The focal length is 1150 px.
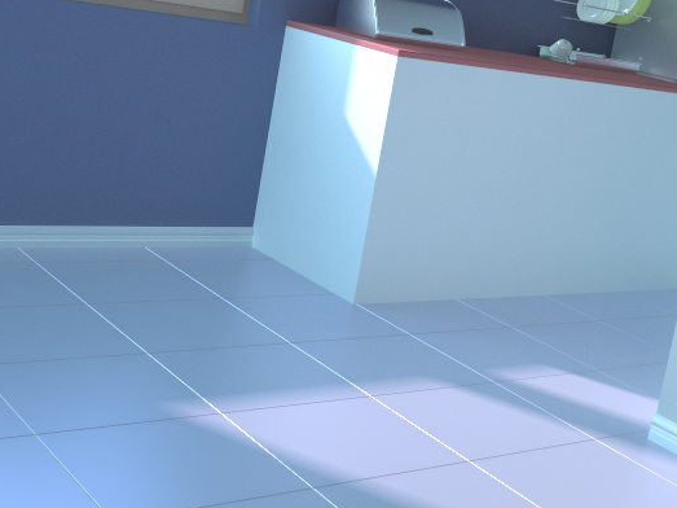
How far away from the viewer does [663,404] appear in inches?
105

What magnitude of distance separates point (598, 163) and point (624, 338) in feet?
2.13

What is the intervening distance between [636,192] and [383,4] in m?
1.15

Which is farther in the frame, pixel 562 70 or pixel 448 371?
pixel 562 70

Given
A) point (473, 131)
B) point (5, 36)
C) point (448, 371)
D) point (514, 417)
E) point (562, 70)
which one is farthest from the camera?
point (562, 70)

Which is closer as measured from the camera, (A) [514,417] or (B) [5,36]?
(A) [514,417]

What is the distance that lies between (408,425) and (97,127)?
4.71ft

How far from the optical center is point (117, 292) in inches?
124

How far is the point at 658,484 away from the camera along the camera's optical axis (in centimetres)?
244

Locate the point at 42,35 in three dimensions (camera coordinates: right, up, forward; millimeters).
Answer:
(-819, 608, 3250)

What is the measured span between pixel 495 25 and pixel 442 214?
1.03 m

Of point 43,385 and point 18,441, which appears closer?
point 18,441

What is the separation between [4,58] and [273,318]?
1.02 meters

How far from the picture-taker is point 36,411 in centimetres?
233

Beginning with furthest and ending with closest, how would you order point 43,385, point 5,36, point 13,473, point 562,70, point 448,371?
point 562,70 → point 5,36 → point 448,371 → point 43,385 → point 13,473

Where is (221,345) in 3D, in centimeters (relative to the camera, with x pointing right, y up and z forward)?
(-28, -22, 286)

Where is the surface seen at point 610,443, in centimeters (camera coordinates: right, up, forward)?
(62, -43, 262)

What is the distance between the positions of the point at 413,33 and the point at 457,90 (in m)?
0.31

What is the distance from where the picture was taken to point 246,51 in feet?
11.9

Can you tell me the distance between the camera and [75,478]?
2.09 meters

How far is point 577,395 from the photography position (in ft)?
9.53

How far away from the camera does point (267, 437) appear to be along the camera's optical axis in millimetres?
2376

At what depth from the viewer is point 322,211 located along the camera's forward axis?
11.5 feet
